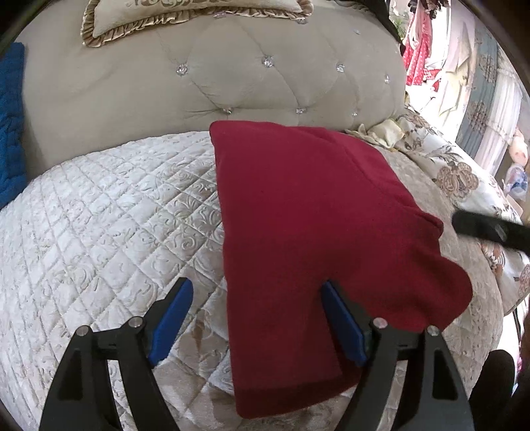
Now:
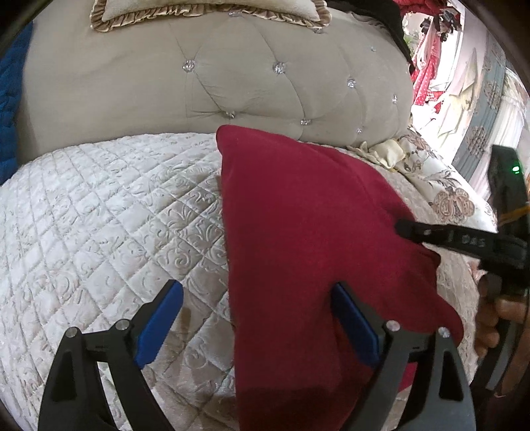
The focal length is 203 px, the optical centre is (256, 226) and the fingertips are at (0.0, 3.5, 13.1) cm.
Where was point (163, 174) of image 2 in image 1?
[168, 171]
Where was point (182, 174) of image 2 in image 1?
[185, 169]
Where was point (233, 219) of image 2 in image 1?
[227, 207]
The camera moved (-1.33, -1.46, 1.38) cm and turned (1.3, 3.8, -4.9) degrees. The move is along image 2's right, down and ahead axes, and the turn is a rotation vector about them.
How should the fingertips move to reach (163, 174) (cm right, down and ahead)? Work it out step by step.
In image 1: (168, 171)
Lens distortion: too large to triangulate
Depth ≈ 22.5 cm
Right of the camera ≈ -11.4 cm
Down from the camera ≈ -6.3 cm
Offset = (right, down, depth) - fingertips = (-11.4, -6.3, 22.5) - (0.0, 3.5, 13.1) = (-11.4, -9.8, 9.4) cm
Between the fingers? no
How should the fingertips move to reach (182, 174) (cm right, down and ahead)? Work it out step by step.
In image 1: (185, 169)
Lens distortion: small
Corrected for the turn = (185, 169) rotated by (-1.3, -3.8, 4.9) degrees = (175, 166)
Shift in y = 166 - 174 = -8 px, too small to triangulate
Depth ≈ 23.1 cm
Right of the camera ≈ -9.1 cm
Down from the camera ≈ -6.3 cm
Offset = (right, down, depth) - fingertips = (-9.1, -6.3, 23.1) - (0.0, 3.5, 13.1) = (-9.1, -9.8, 10.0) cm
Between the fingers? no
